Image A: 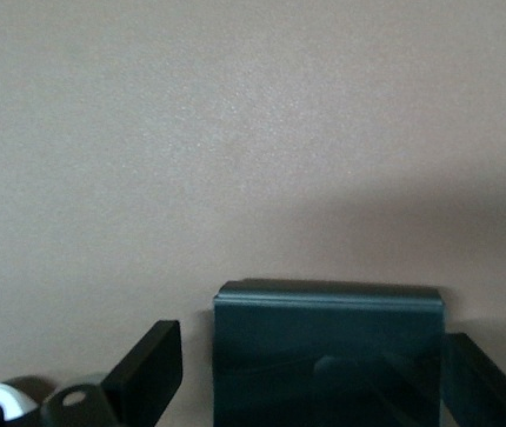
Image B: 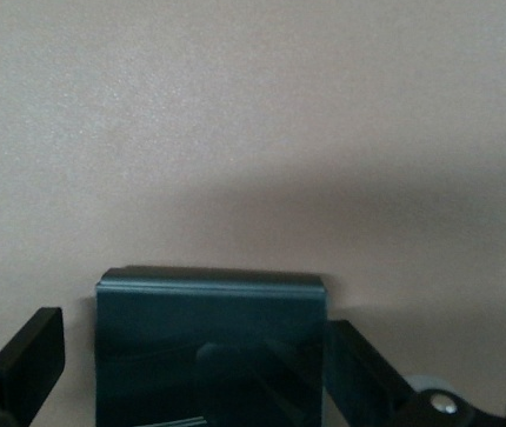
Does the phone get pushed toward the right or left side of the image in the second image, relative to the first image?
Left.
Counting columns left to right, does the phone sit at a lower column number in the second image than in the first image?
Yes.
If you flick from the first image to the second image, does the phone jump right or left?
Left.
